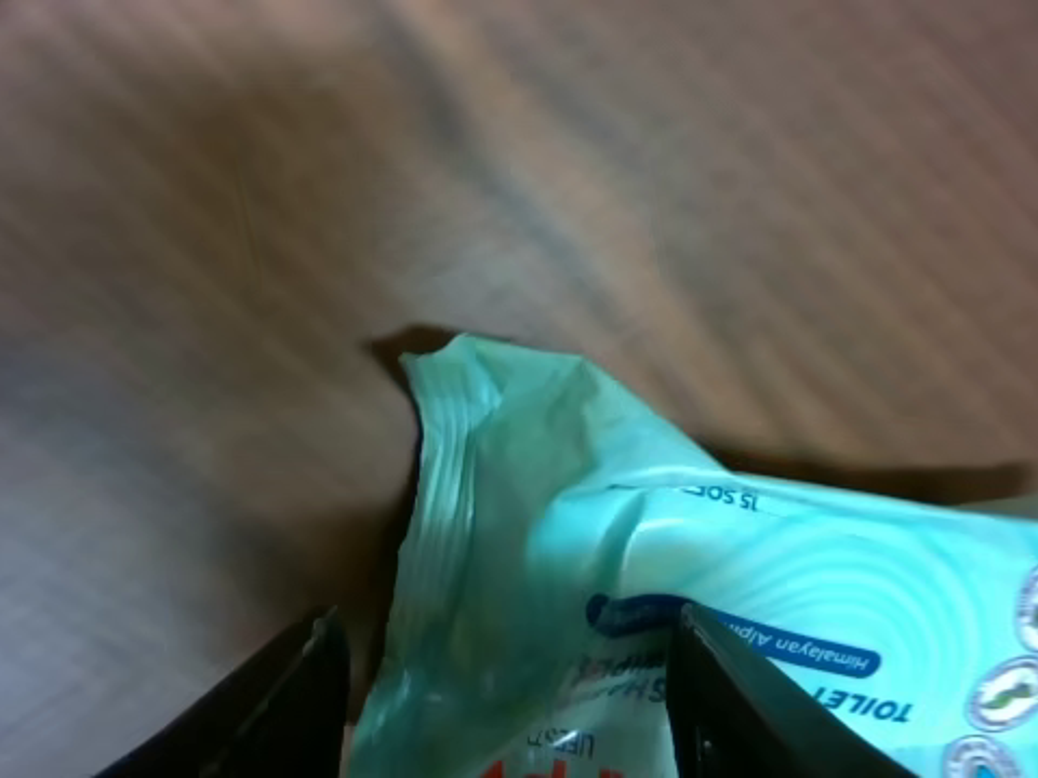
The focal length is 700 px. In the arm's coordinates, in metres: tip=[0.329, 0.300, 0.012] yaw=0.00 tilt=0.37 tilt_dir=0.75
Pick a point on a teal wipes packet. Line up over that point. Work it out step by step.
Teal wipes packet: at (684, 584)
Spot straight below the gripper: (495, 627)
Error right in the picture ~ 0.026 m
Error up in the picture ~ 0.006 m
Picture right, in the arm's axes = (cos(yaw), sin(yaw)) = (cos(0.00), sin(0.00)) = (1.000, 0.000)
Picture up, in the arm's axes = (-sin(yaw), cos(yaw)) = (0.000, 1.000)
Move = error right * picture right + error up * picture up = 0.026 * (1.000, 0.000) + 0.006 * (0.000, 1.000) = (0.026, 0.006) m
New position = tip + move = (0.329, 0.300) + (0.026, 0.006) = (0.355, 0.306) m
Distance to move = sqrt(0.026**2 + 0.006**2) = 0.027 m
Lined up before the move (within 0.02 m)? 0.027 >= 0.02, so no
